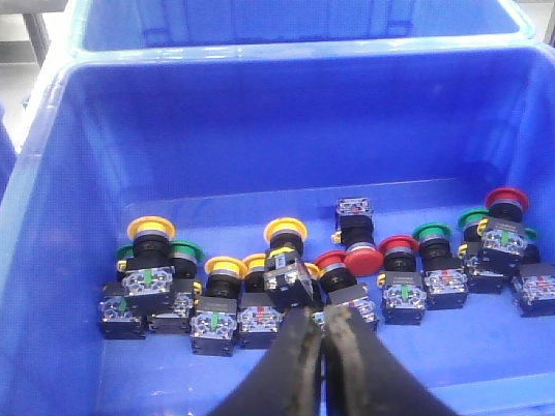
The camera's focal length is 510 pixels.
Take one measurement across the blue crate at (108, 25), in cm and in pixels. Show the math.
Real size: about 42.2 cm
Opposite edges: (74, 25), (531, 25)
Apparent size = 531 - 74 = 457 px
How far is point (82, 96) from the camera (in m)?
0.417
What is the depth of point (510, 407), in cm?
24.0
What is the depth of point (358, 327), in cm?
11.1
